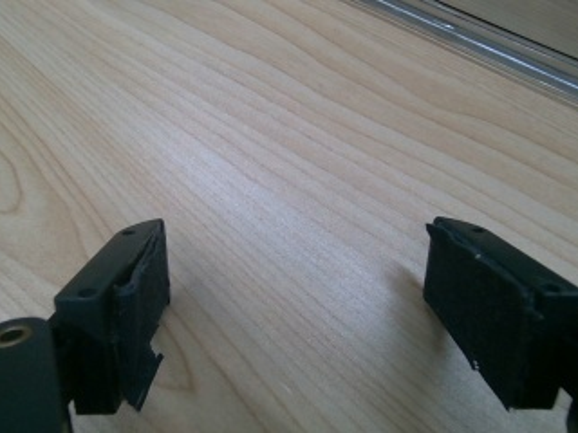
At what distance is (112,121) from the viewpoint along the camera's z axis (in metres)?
0.132

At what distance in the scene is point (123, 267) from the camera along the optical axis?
67 millimetres

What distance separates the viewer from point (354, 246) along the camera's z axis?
0.113 m

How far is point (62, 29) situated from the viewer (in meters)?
0.156

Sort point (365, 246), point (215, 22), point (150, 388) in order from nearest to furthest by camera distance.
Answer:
point (150, 388)
point (365, 246)
point (215, 22)

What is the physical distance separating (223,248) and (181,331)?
0.025 metres

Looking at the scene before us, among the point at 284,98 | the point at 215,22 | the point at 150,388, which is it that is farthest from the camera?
the point at 215,22

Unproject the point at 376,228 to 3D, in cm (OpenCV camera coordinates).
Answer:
(2.5, 0.3, 11.6)

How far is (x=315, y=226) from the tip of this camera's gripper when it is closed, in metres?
0.007

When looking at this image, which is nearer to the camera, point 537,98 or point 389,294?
point 389,294

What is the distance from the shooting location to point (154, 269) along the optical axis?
0.077 meters

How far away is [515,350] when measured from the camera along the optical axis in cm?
6.5

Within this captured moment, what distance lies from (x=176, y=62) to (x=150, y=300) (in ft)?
0.354

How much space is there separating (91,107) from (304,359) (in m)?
0.112

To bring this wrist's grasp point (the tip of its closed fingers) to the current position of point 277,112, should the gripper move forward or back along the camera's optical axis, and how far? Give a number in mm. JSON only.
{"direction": "forward", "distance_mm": 25}

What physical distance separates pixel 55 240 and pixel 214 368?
0.059m

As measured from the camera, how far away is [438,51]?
157mm

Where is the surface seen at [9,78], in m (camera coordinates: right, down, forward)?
(-0.105, -0.052, 0.141)

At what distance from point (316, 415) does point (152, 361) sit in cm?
4.1

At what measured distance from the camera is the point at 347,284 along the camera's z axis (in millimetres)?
107

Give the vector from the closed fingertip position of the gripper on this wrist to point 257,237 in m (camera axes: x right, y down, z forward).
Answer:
(-0.011, -0.001, 0.000)

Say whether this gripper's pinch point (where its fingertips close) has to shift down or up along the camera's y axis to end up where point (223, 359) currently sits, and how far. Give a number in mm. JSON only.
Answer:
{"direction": "down", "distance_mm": 29}

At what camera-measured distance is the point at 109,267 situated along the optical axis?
67mm

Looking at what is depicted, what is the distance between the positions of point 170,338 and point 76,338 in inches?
1.56

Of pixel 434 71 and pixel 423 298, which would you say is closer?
pixel 423 298

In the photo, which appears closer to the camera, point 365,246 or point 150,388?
point 150,388

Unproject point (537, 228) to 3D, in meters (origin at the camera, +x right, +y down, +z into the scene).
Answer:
(0.073, 0.003, 0.119)
